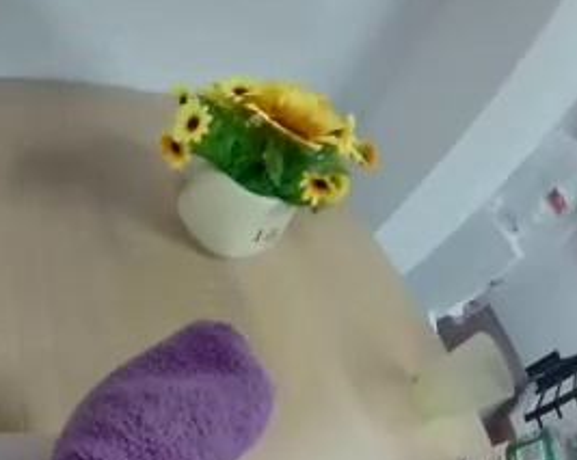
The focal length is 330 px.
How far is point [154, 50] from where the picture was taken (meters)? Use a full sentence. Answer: The estimated depth of point [154, 50] from the camera is 0.588 m.
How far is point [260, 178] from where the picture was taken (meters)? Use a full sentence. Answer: The estimated depth of point [260, 178] from the camera is 0.339 m.
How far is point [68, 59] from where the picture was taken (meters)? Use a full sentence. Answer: The estimated depth of point [68, 59] from the camera is 0.492 m.
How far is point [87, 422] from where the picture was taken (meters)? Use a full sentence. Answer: The estimated depth of point [87, 422] from the camera is 0.064 m.
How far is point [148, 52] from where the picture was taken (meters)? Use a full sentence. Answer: The estimated depth of point [148, 52] from the camera is 0.582 m.
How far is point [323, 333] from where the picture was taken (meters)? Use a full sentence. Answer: The estimated depth of point [323, 333] from the camera is 0.366 m.
